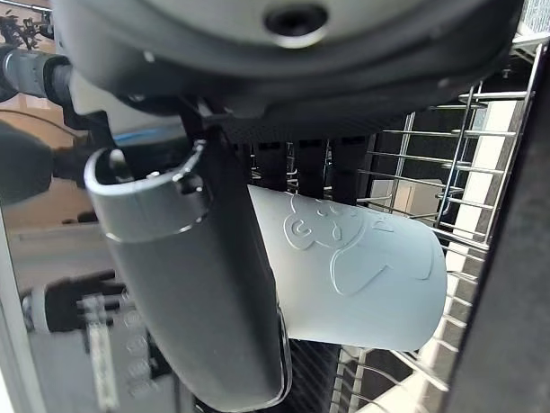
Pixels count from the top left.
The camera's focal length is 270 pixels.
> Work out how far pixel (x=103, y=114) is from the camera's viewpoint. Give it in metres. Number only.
0.058
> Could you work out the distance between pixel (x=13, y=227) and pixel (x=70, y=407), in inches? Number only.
5.3
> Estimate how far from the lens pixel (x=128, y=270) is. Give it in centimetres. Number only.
6.1
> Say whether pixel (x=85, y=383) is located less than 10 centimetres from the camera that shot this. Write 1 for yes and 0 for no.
0
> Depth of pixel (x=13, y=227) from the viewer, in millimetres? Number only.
145
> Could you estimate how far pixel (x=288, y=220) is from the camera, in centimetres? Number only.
11.0
